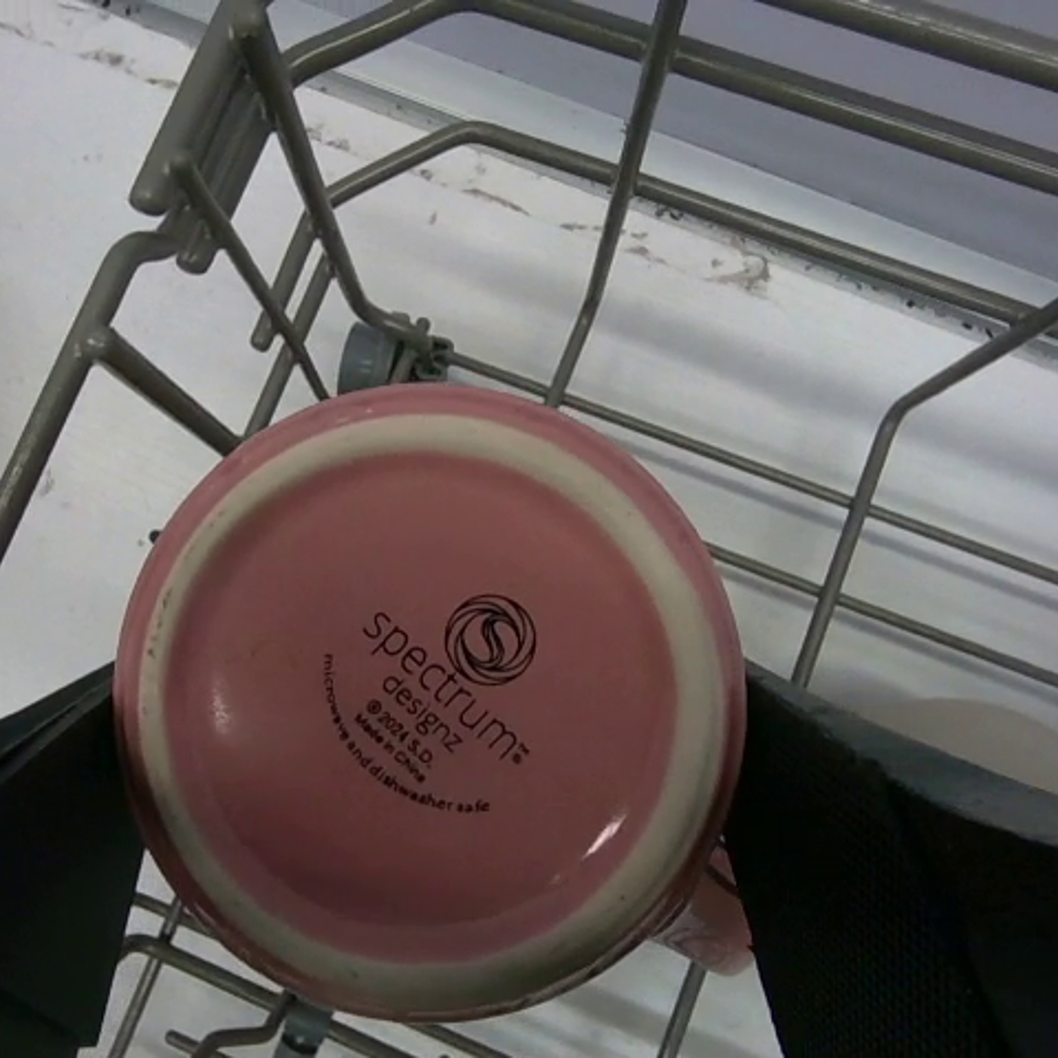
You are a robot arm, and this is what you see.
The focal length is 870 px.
the pink cup near 430,666 - width: 8.0 cm
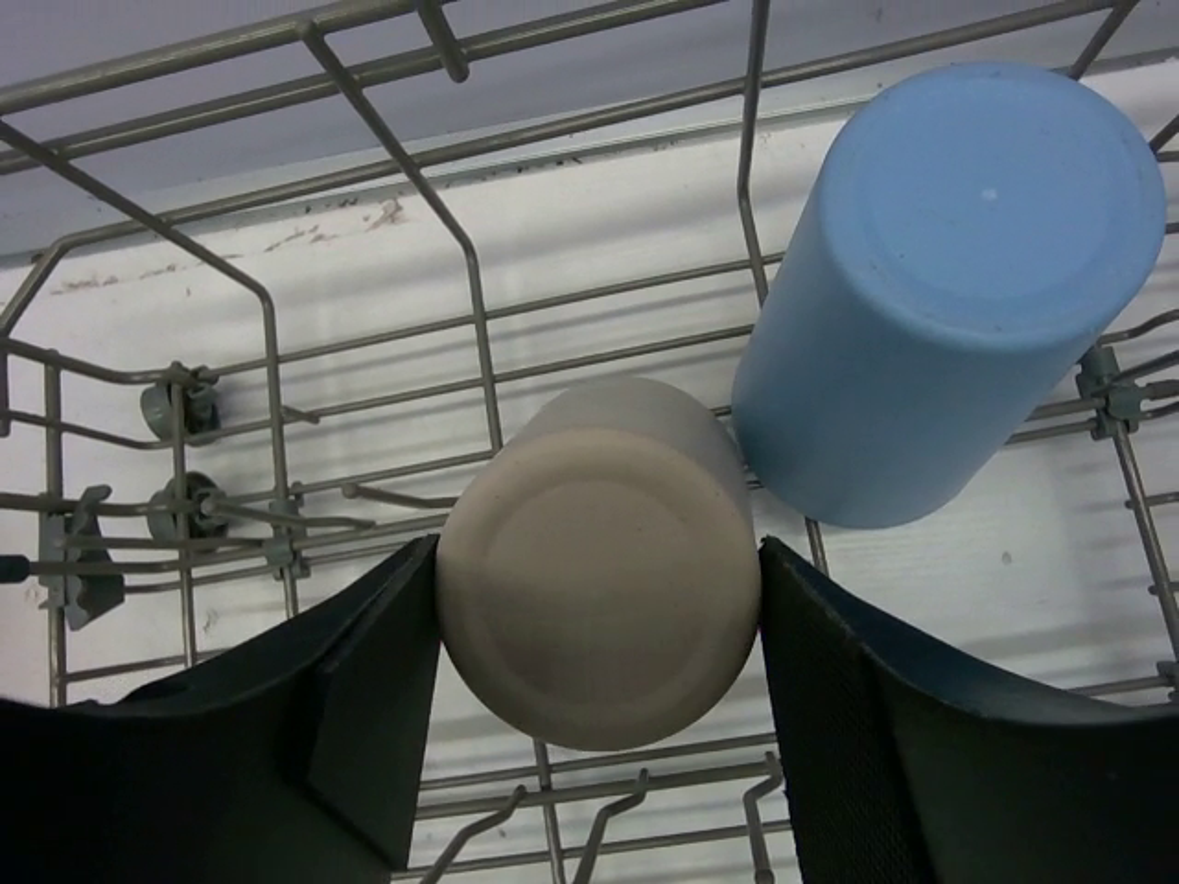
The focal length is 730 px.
the blue tumbler - width: 6.3 cm
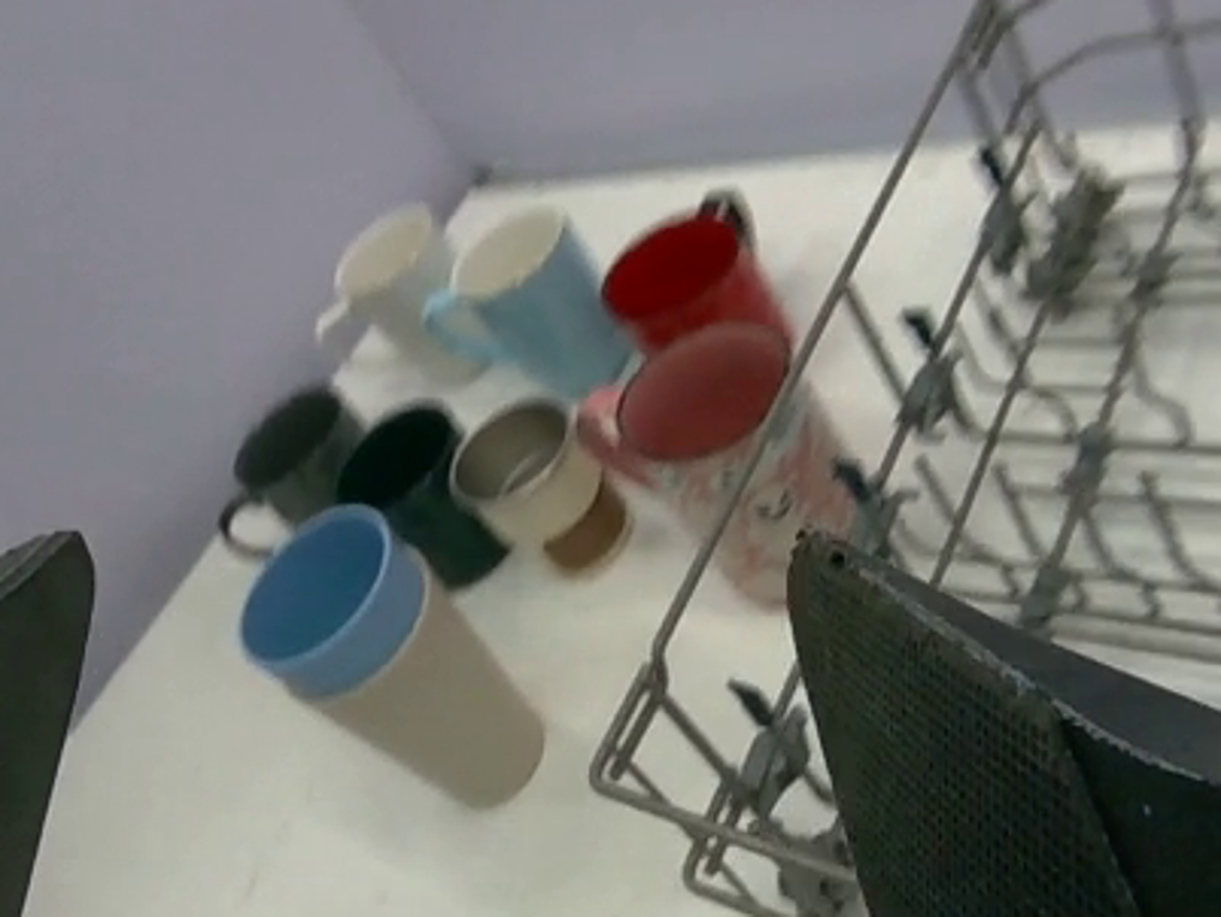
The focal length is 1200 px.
the beige cup near 536,487 - width: 6.5 cm
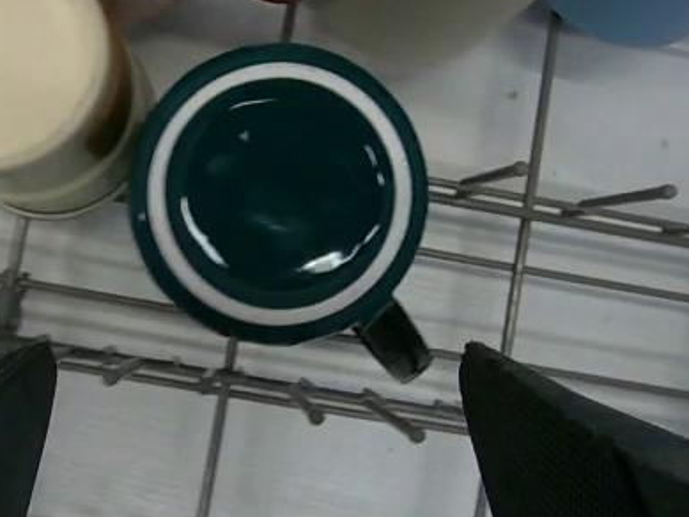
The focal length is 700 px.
the dark teal cup - width: 7.8 cm
